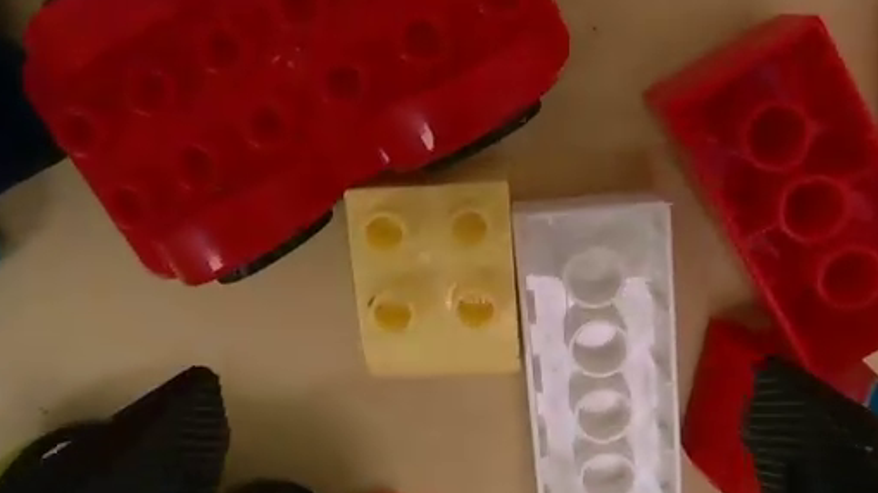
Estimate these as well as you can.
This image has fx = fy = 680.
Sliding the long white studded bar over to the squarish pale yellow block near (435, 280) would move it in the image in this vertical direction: up.
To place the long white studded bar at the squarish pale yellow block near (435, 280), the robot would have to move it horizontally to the left in the image.
